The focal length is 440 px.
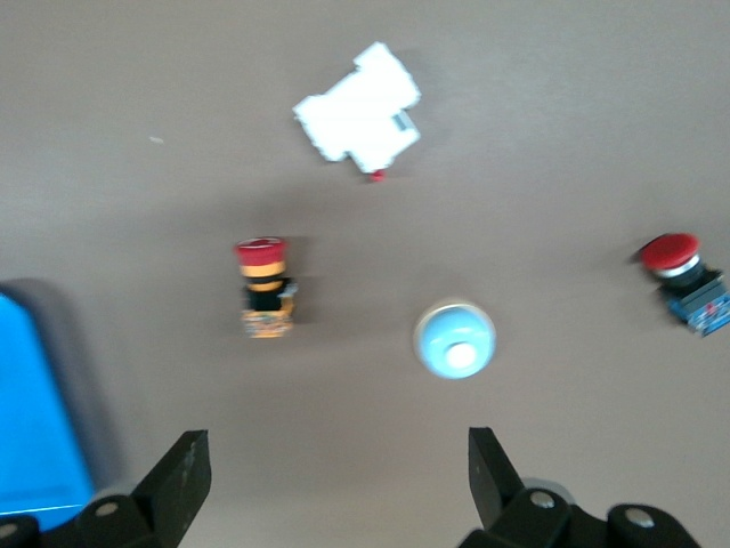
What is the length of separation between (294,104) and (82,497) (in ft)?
1.31

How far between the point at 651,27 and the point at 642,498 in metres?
0.41

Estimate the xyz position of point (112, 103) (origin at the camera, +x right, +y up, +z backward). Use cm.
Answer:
(-19.9, 13.4, -34.0)

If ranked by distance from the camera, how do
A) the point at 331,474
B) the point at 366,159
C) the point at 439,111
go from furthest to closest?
1. the point at 331,474
2. the point at 439,111
3. the point at 366,159

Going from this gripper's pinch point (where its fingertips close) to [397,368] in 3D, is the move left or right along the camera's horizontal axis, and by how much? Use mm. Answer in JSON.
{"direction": "right", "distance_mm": 37}

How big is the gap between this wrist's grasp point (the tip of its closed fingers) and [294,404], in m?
0.25

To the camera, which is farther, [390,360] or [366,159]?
[390,360]

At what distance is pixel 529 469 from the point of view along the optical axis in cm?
41.4

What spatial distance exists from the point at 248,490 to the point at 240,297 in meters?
0.20

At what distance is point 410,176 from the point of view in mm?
347

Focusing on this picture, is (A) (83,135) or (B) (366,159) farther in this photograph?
(A) (83,135)

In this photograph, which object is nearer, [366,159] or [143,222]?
[366,159]

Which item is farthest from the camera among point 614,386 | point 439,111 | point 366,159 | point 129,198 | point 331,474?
point 331,474

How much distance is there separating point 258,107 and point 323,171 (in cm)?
6.9

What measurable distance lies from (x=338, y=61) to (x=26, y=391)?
407 millimetres

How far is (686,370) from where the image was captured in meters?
0.38

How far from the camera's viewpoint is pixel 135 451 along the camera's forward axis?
16.73 inches

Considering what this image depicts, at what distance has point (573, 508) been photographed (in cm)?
10.4

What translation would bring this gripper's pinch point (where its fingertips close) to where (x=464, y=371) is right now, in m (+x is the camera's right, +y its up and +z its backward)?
(0.088, -0.016, -0.185)

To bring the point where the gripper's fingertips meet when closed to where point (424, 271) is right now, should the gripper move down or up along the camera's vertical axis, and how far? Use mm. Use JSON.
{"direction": "up", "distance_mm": 64}

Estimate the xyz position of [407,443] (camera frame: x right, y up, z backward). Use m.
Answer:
(0.037, -0.156, -0.411)

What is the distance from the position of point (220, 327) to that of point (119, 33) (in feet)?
0.79

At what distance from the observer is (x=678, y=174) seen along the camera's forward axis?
0.34m

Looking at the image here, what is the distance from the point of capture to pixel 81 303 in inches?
15.17

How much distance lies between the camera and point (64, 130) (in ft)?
1.14

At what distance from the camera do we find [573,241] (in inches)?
13.96

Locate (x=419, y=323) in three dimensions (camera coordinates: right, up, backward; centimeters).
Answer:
(4.4, -4.1, -37.9)
